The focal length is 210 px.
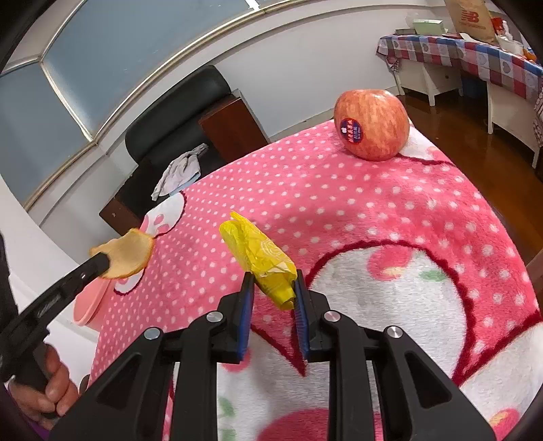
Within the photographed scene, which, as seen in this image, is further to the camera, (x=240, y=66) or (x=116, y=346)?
(x=240, y=66)

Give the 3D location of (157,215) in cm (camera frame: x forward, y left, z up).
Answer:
(38.2, 23.5, 1.6)

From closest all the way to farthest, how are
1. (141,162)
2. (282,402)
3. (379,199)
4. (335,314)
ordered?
(335,314), (282,402), (379,199), (141,162)

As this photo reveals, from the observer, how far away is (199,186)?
0.348 metres

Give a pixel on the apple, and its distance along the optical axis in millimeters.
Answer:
(372, 124), 159 millimeters

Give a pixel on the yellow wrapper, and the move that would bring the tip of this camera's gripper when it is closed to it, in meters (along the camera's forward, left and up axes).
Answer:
(261, 261), offset (-0.015, 0.007, 0.015)

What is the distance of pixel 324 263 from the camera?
154 millimetres

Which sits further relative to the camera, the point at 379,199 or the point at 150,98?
the point at 150,98

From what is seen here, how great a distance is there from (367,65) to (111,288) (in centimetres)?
186.9

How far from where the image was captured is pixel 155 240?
1.057 ft

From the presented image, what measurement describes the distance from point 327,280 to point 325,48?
5.219ft

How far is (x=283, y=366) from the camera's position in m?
0.114

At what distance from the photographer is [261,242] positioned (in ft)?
0.427

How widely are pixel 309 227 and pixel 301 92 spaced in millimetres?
1457

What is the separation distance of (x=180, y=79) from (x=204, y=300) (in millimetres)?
1452

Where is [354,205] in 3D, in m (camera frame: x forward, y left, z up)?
(0.176, -0.073, 0.016)

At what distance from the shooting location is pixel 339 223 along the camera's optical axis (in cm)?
17.2

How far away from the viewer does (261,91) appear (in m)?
1.245

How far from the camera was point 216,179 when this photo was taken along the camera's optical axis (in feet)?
1.087
